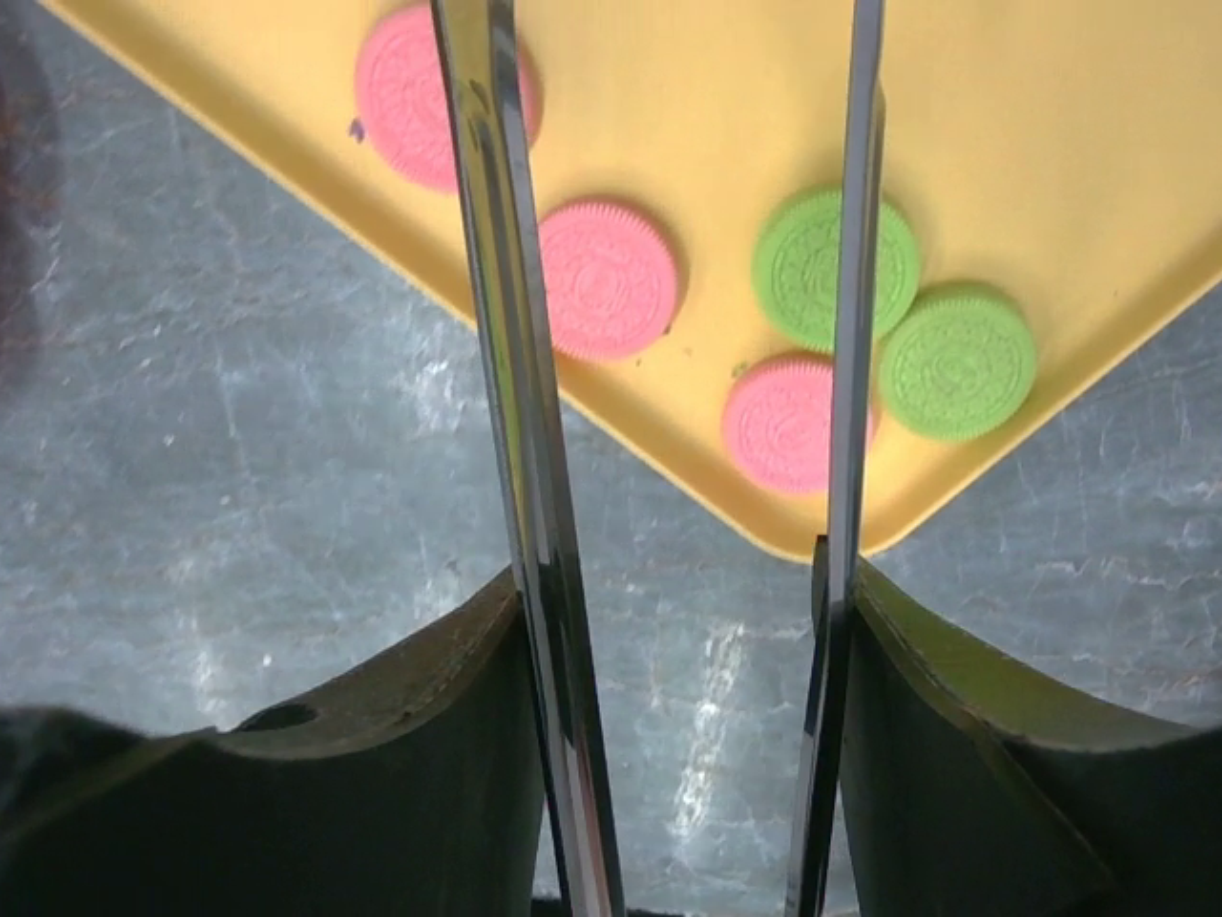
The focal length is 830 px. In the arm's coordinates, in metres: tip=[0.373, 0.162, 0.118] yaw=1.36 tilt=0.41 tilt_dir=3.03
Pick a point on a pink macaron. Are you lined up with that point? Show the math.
Pink macaron: pixel (774, 419)
Spot straight below the gripper: (707, 357)
Gap right in the picture ~ 0.020 m
Gap up in the picture ~ -0.016 m
Picture right, in the arm's axes = (cos(yaw), sin(yaw)) = (cos(1.36), sin(1.36)) = (0.209, 0.978)
Picture up, in the arm's axes = (-sin(yaw), cos(yaw)) = (-0.978, 0.209)
Move = gap right * picture right + gap up * picture up = 0.020 * (0.209, 0.978) + (-0.016) * (-0.978, 0.209) = (0.020, 0.016) m
New position = tip + move = (0.373, 0.162) + (0.020, 0.016) = (0.393, 0.178) m
Distance to move = sqrt(0.020**2 + 0.016**2) = 0.026 m
Lined up (within 0.02 m)? 0.026 >= 0.02, so no
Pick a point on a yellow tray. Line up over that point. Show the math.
Yellow tray: pixel (1123, 132)
Spot straight below the gripper: (707, 357)
Gap right in the picture ~ 0.105 m
Gap up in the picture ~ 0.063 m
Picture right, in the arm's axes = (cos(yaw), sin(yaw)) = (cos(1.36), sin(1.36)) = (0.209, 0.978)
Picture up, in the arm's axes = (-sin(yaw), cos(yaw)) = (-0.978, 0.209)
Move = gap right * picture right + gap up * picture up = 0.105 * (0.209, 0.978) + 0.063 * (-0.978, 0.209) = (-0.040, 0.116) m
New position = tip + move = (0.373, 0.162) + (-0.040, 0.116) = (0.333, 0.278) m
Distance to move = sqrt((-0.040)**2 + 0.116**2) = 0.123 m
Lined up to begin with (within 0.02 m)? 0.123 >= 0.02, so no
